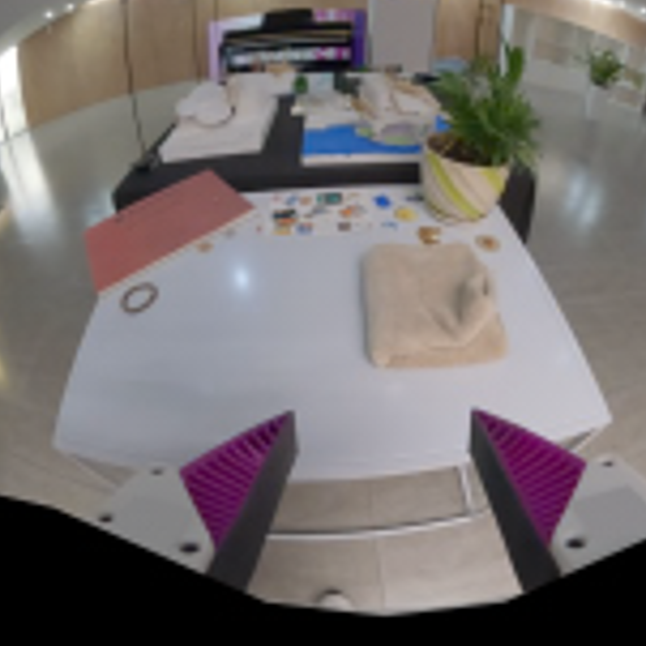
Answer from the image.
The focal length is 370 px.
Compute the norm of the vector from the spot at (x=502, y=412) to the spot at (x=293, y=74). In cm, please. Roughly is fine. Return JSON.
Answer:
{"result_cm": 163}
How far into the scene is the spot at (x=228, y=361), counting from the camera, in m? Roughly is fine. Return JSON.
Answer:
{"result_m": 0.52}
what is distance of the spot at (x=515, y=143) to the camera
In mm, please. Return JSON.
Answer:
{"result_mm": 528}
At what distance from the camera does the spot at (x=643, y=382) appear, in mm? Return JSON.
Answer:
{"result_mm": 1212}
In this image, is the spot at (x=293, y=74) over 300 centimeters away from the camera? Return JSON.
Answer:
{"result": false}
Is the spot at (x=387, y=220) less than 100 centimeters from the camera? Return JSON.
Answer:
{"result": true}
